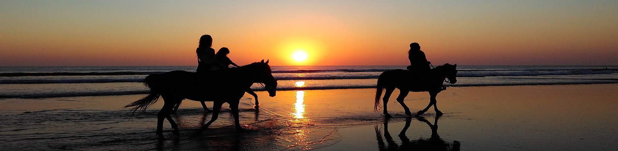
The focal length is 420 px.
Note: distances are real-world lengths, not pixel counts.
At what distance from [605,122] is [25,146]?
936 centimetres

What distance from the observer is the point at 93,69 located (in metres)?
64.6

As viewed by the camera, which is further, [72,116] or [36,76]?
[36,76]

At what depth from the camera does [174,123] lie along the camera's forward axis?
6469 millimetres

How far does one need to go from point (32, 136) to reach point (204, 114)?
353cm

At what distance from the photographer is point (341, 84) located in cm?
2169

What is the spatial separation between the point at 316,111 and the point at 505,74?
3085 centimetres

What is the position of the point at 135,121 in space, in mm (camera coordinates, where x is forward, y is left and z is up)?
(8086, 3317, -870)

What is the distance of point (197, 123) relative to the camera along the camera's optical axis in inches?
315

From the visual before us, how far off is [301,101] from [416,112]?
378 centimetres

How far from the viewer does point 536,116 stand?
340 inches

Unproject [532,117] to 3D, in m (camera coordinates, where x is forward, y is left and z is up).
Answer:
(8.45, -4.45, -0.84)

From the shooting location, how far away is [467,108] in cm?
1020

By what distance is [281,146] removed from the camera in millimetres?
5672

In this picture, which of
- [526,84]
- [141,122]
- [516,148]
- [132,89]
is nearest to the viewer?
[516,148]

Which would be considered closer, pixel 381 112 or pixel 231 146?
pixel 231 146

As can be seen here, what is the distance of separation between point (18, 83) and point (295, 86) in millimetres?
13840

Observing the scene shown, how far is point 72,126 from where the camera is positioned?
7.29 metres

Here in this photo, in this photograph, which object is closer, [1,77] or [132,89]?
[132,89]

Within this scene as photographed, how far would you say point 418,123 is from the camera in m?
7.90

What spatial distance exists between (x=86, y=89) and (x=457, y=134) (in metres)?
15.8

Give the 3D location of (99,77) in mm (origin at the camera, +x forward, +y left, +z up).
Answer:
(29000, 14351, -163)

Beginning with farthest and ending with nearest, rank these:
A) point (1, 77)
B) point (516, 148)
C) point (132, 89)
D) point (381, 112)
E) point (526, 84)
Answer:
point (1, 77) → point (526, 84) → point (132, 89) → point (381, 112) → point (516, 148)
